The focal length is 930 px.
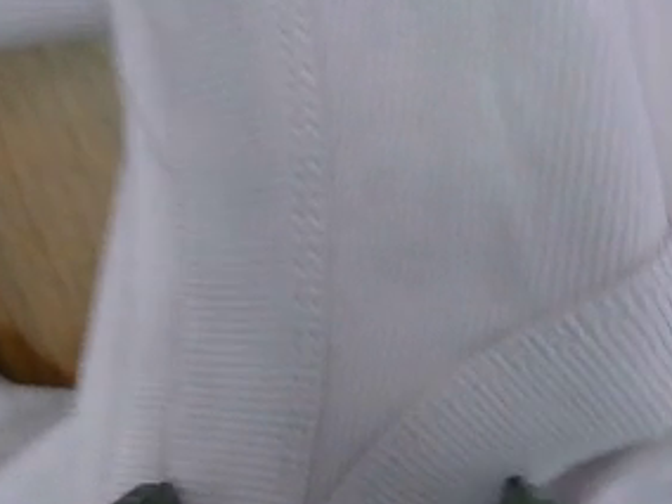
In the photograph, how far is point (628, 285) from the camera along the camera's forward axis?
12.7 centimetres

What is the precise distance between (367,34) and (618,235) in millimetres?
44

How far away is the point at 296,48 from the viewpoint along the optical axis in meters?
0.133

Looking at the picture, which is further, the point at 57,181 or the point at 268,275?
the point at 57,181

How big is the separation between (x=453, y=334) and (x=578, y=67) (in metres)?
0.040

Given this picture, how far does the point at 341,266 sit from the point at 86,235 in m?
0.066

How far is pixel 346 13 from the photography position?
0.131 meters

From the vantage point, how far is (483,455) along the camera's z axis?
136mm

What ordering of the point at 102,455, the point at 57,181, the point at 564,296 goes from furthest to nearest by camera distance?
the point at 57,181, the point at 102,455, the point at 564,296

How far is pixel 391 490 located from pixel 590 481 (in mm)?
32

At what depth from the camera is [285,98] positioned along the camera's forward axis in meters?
0.135

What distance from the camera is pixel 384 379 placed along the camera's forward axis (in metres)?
0.138

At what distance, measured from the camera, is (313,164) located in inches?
5.31

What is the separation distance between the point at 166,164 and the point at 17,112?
0.158 feet

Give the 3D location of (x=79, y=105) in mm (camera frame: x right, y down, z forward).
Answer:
(-46, -26, 174)

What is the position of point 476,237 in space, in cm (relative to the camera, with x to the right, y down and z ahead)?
(2.0, -0.2, 13.4)

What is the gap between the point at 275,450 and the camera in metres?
0.139

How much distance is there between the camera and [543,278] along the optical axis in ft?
0.431

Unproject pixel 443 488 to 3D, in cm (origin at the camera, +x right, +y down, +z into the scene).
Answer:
(1.6, 3.6, 13.9)

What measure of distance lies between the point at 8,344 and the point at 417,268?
96 mm

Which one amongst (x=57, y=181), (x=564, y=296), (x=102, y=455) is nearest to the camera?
(x=564, y=296)

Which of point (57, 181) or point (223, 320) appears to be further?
point (57, 181)
